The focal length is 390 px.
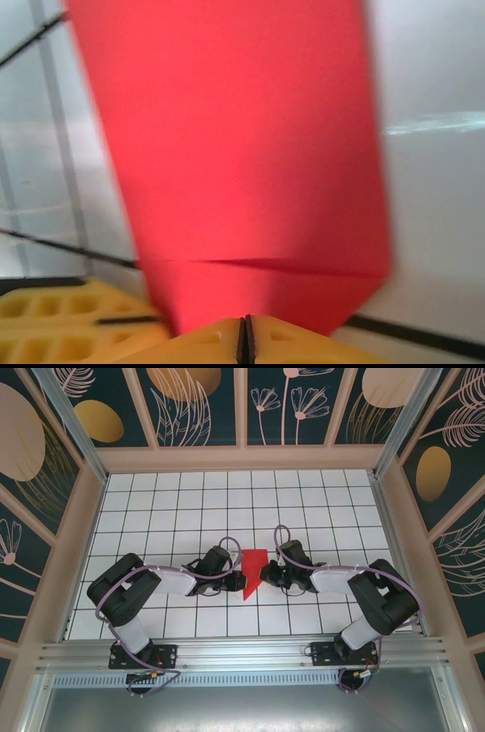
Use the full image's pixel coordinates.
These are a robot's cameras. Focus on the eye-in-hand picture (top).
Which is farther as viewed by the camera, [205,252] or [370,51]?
[205,252]

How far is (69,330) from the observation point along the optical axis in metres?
0.12

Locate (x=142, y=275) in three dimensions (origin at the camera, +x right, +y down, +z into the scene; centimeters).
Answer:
(-3.9, 3.6, 14.8)

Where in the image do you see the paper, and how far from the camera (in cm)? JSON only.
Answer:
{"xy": [228, 132], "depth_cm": 10.1}

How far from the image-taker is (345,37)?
2.99 inches

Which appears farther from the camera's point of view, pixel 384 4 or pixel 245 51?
pixel 245 51

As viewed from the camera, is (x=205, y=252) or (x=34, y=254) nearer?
(x=205, y=252)

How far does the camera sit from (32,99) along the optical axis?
0.19 metres

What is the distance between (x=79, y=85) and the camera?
0.503ft

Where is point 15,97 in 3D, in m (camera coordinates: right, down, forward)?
(-0.121, -0.045, 0.204)

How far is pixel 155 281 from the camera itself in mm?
139

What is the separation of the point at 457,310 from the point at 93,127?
135 millimetres

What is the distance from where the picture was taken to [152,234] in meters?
0.14

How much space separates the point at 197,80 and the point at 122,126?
4.2 cm

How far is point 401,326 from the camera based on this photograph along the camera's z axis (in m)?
0.08

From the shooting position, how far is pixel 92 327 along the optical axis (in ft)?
0.41

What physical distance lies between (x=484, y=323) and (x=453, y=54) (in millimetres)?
47

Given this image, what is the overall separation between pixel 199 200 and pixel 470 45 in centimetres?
7.7
